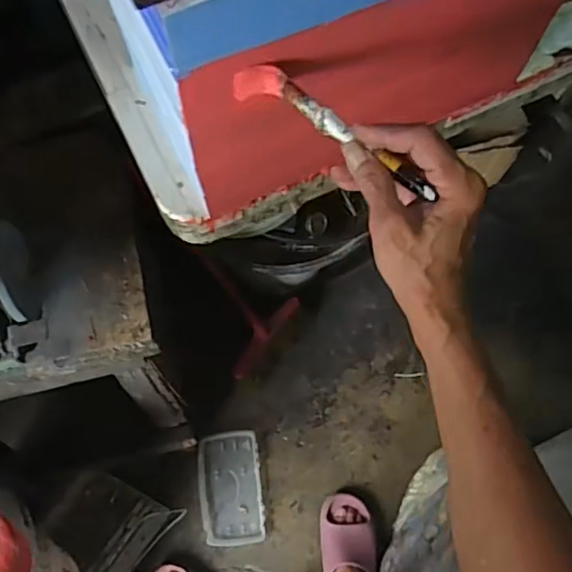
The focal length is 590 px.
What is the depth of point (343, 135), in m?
0.386
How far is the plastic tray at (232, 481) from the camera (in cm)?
135.0
